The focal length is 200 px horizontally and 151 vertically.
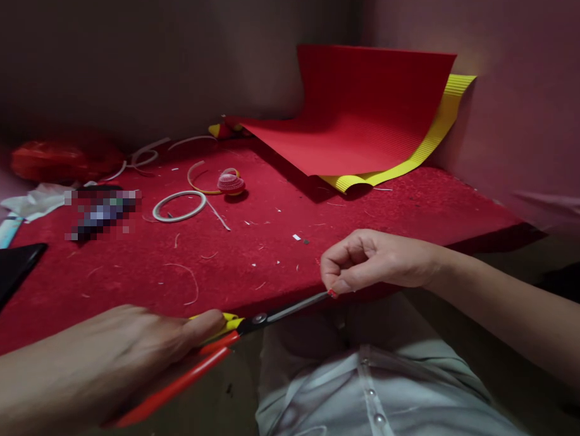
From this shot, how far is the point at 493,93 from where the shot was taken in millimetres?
215

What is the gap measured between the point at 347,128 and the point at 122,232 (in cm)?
49.3

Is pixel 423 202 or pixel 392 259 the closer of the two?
pixel 392 259

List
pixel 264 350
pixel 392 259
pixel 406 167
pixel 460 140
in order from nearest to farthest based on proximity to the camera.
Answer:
pixel 392 259 → pixel 460 140 → pixel 406 167 → pixel 264 350

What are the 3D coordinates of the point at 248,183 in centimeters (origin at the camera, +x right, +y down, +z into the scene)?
(-7.5, -8.4, 38.5)

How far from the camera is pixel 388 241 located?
157 millimetres

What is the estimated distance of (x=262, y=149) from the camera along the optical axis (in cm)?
45.2

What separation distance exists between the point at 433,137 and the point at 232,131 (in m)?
0.44

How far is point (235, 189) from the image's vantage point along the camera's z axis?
1.110ft

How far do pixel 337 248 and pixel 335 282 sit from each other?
0.123ft

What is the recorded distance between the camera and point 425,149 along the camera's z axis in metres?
0.31

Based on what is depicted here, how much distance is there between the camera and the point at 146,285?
27.1 cm

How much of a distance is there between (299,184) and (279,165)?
0.09 meters

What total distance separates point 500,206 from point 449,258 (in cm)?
19.9

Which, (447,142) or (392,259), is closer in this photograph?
(392,259)

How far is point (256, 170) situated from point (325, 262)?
12.21 inches

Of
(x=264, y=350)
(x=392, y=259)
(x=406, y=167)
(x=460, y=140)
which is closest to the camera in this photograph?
(x=392, y=259)

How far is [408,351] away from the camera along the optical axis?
341 mm

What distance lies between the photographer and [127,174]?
47.3 cm

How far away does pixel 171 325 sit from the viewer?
0.14m

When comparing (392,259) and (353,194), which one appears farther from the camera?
(353,194)

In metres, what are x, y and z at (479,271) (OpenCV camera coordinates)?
(0.158, 0.059, 0.151)

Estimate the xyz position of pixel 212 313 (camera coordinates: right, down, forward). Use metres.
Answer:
(-0.059, 0.098, 0.161)
